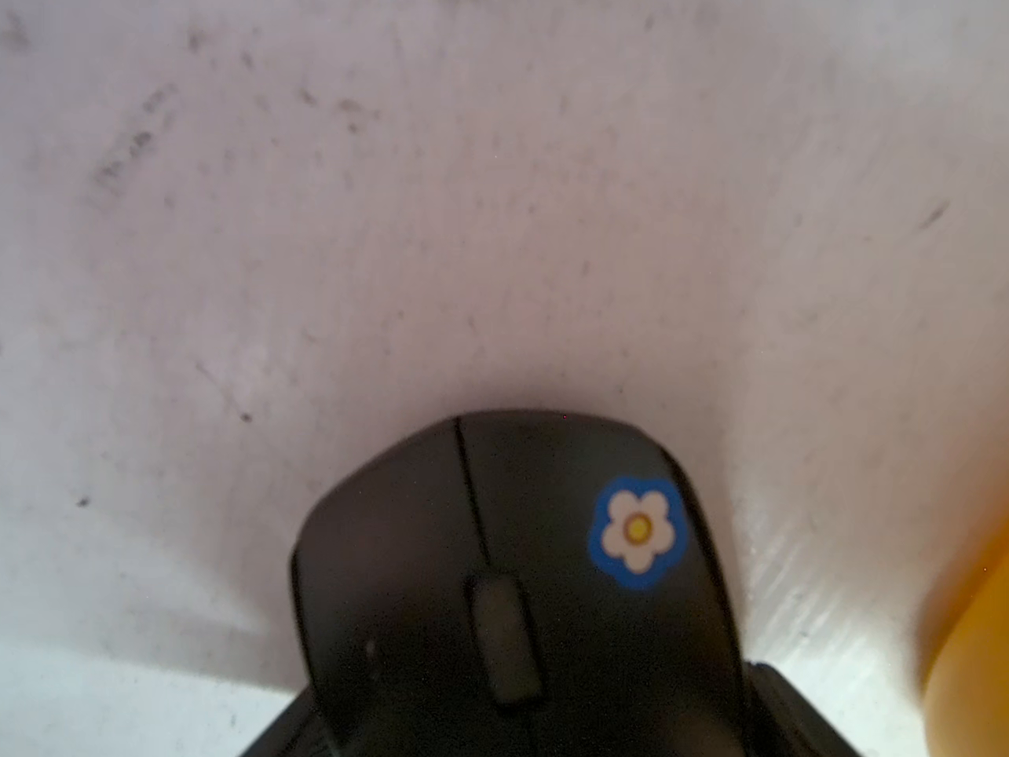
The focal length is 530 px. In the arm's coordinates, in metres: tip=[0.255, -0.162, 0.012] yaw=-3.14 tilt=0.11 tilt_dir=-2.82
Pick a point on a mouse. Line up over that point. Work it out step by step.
Mouse: at (549, 719)
Going straight down, the gripper lands at: (543, 694)
Gap right in the image: about -0.001 m
Gap up in the image: about 0.018 m (as if seen from straight overhead; perspective puts the point's pixel below the landing spot)
Image right, in the arm's axes = (cos(yaw), sin(yaw)) = (cos(-3.14), sin(-3.14)) = (-1.000, -0.002)
Image up, in the arm's axes = (-sin(yaw), cos(yaw)) = (0.002, -1.000)
Move = gap right * image right + gap up * image up = -0.001 * (-1.000, -0.002) + 0.018 * (0.002, -1.000) = (0.001, -0.018) m
Goal = tip + move = (0.255, -0.162) + (0.001, -0.018) = (0.256, -0.180) m
Distance to move = sqrt(0.001^2 + (-0.018)^2) = 0.018 m
Lined up to begin with (within 0.02 m)? 0.018 < 0.02, so yes
